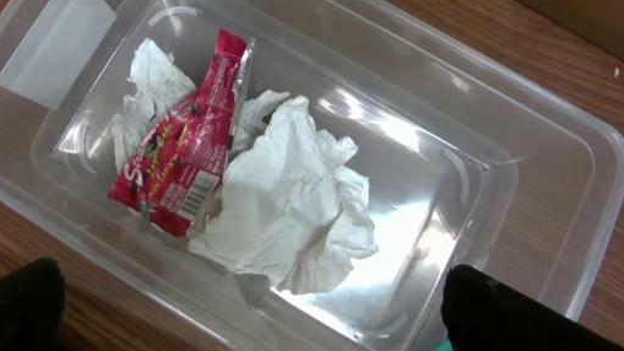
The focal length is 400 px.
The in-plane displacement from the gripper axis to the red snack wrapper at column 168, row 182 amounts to 5.7 cm left and 6.9 cm down.
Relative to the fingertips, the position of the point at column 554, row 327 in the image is lower.
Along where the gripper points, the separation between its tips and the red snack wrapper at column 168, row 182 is 15.4 cm.
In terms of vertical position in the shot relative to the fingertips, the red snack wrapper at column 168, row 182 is further up.
